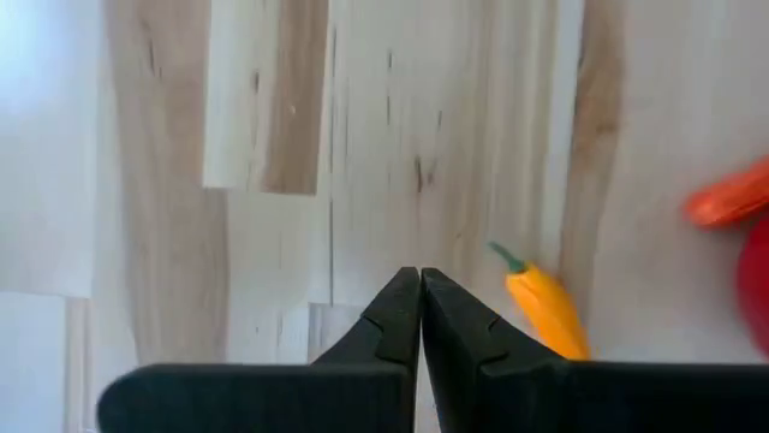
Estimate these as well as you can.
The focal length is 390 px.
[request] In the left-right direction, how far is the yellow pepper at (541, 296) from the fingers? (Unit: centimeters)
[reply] 4.1 right
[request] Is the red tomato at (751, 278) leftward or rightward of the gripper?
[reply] right
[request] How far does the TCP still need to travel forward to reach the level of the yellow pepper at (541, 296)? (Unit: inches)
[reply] 0.7
